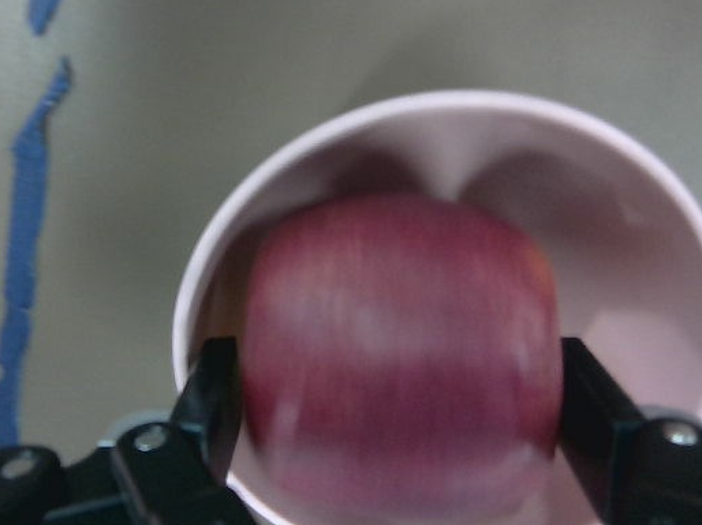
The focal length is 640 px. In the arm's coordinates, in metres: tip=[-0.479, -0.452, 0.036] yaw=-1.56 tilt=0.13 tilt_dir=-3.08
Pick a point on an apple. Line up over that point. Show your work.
Apple: at (403, 359)
Where the gripper would land: (392, 367)
Gap right in the picture ~ 0.001 m
Gap up in the picture ~ 0.020 m
Picture right, in the arm's axes = (cos(yaw), sin(yaw)) = (cos(-1.56), sin(-1.56)) = (0.011, -1.000)
Picture up, in the arm's axes = (-sin(yaw), cos(yaw)) = (1.000, 0.011)
Move = gap right * picture right + gap up * picture up = 0.001 * (0.011, -1.000) + 0.020 * (1.000, 0.011) = (0.020, -0.001) m
Target = tip + move = (-0.479, -0.452) + (0.020, -0.001) = (-0.459, -0.453) m
Distance to move = sqrt(0.020**2 + (-0.001)**2) = 0.02002 m
Lined up to begin with (within 0.02 m)? 0.02002 >= 0.02, so no
